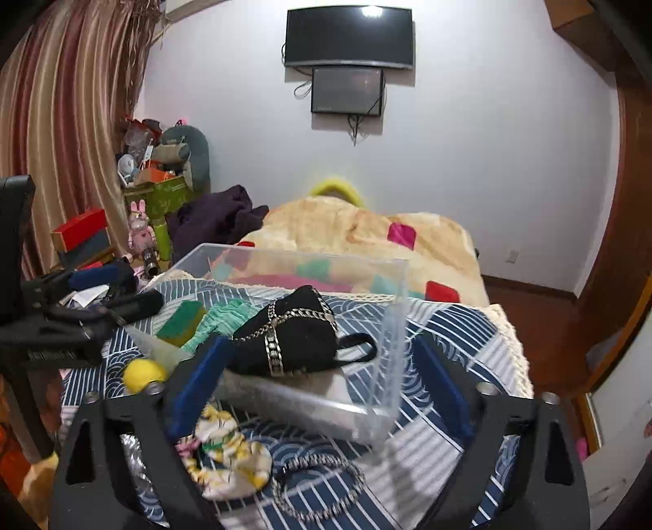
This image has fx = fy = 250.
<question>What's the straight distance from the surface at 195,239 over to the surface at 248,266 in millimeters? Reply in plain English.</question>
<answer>Around 467 mm, point to point.</answer>
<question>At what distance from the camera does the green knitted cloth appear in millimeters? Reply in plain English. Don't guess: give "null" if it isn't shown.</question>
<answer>About 251 mm from the camera.</answer>
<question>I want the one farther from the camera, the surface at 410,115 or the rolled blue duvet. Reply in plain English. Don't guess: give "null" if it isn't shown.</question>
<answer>null</answer>
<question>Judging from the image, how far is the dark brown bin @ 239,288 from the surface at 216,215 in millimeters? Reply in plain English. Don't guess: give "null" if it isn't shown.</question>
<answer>null</answer>
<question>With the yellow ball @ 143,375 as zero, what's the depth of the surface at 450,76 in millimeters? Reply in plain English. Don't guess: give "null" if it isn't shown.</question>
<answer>Roughly 785 mm.</answer>
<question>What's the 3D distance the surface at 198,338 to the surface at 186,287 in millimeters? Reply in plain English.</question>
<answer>Looks like 87 mm.</answer>
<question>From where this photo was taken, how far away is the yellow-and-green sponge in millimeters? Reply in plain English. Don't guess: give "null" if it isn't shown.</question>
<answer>I'd say 246 mm.</answer>
